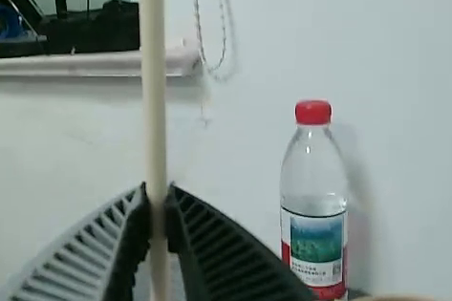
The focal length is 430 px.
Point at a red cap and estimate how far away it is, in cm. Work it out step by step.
Location: (311, 112)
Edges: (313, 100), (313, 124)
Size in pixels = 124 - 100 = 24 px
Real size ≈ 2.2 cm
Distance from the camera = focal length · real size / size in pixels = 430 · 2.2 / 24 = 39.4 cm
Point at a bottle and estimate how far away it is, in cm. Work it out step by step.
Location: (313, 174)
Edges: (281, 200), (346, 200)
Size in pixels = 346 - 281 = 65 px
Real size ≈ 5.9 cm
Distance from the camera = focal length · real size / size in pixels = 430 · 5.9 / 65 = 39.0 cm
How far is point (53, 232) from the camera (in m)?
0.77
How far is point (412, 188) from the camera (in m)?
0.43
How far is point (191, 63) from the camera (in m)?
0.52
